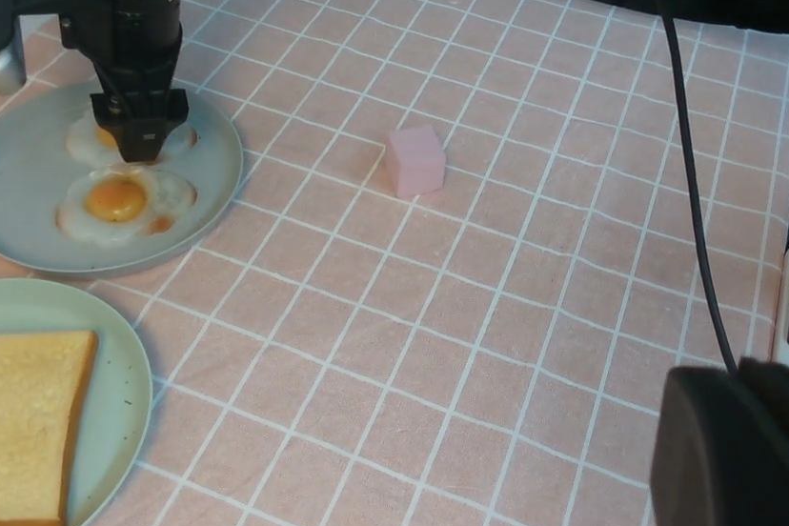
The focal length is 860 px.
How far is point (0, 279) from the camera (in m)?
0.544
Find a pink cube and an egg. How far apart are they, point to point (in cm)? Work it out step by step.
Pink cube: at (414, 157), depth ~ 62.8 cm
Egg: at (127, 200), depth ~ 61.1 cm
Offset across the image ~ 20.7 cm
Depth offset = 62.8 - 61.1 = 1.7 cm
Total distance = sqrt(offset across the image**2 + depth offset**2) = sqrt(20.7**2 + 1.7**2) = 20.8 cm
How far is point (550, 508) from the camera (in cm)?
48.8
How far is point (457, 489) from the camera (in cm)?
49.0
